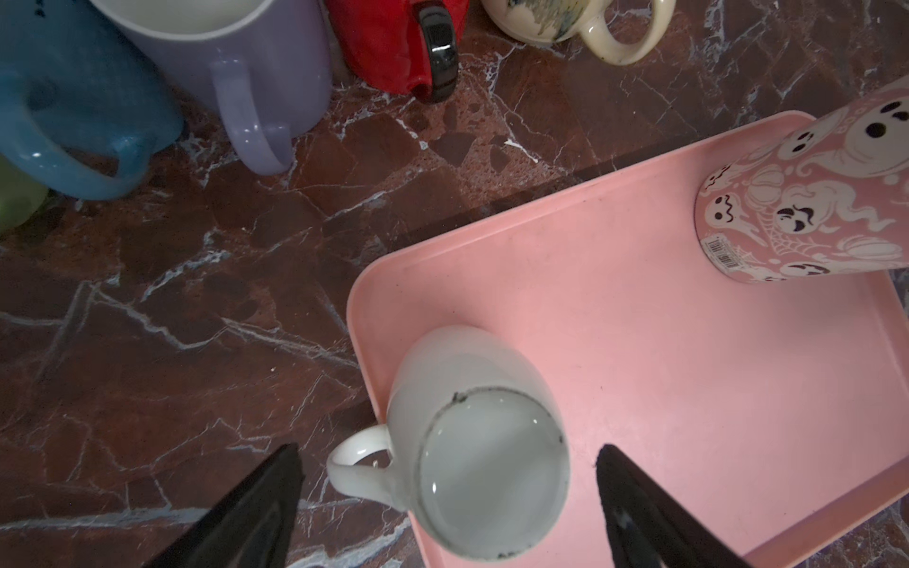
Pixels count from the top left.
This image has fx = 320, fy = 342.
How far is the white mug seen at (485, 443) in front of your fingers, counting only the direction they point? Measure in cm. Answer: 0.8 cm from the fingertips.
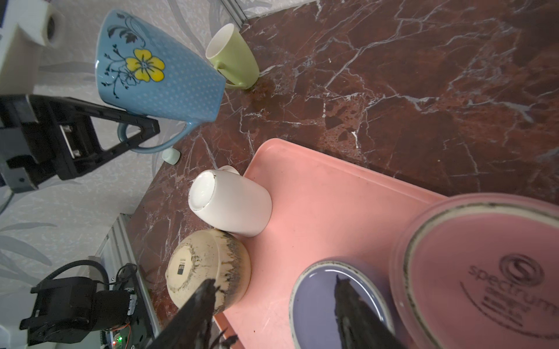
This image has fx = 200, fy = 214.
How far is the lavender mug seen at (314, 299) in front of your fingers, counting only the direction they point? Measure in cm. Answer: 3.3 cm from the fingertips.
